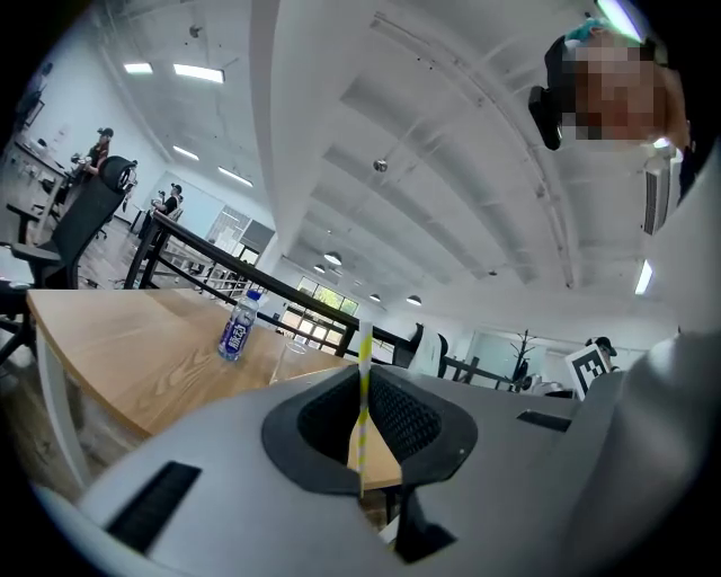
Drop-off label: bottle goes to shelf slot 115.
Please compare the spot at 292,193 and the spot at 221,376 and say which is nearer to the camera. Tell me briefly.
The spot at 221,376, by the look of it.

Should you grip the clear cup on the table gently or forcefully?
Gently

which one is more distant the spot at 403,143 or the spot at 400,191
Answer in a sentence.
The spot at 400,191, it's more distant.

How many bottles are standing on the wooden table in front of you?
There is one bottle on the table.

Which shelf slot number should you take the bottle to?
Slot 115

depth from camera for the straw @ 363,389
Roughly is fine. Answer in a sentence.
Its depth is about 0.1 metres.

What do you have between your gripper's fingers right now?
You are holding a yellow and white striped straw.

